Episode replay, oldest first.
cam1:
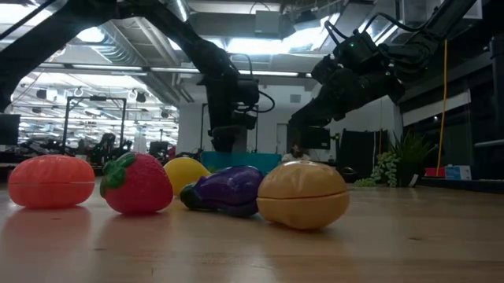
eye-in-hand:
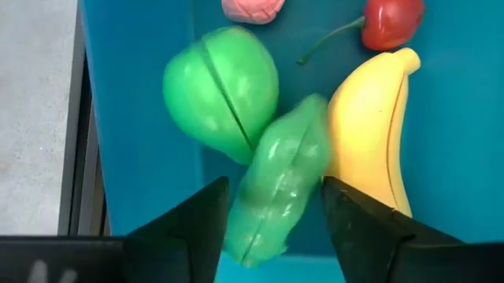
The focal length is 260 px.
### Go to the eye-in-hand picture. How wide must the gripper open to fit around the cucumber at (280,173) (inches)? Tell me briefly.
Around 1.1 inches, I'd say.

